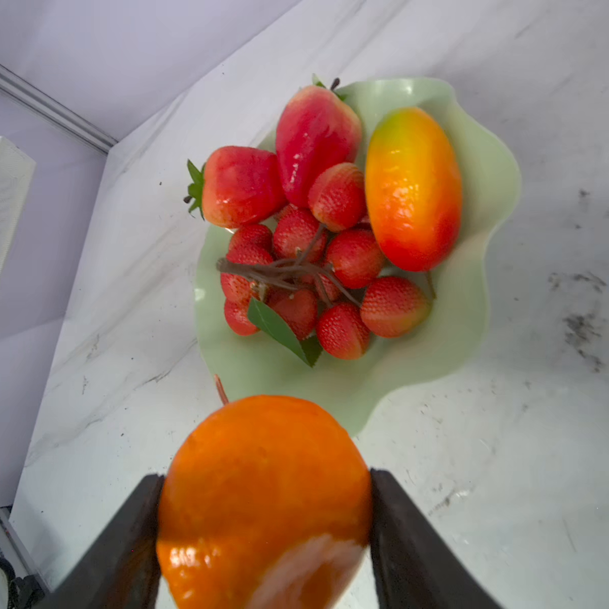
grip width for the strawberry located at column 396, row 307	36mm.
which nearer the orange-yellow fruit located at column 264, row 506 vs the red-yellow oblong fruit located at column 413, row 180	The orange-yellow fruit.
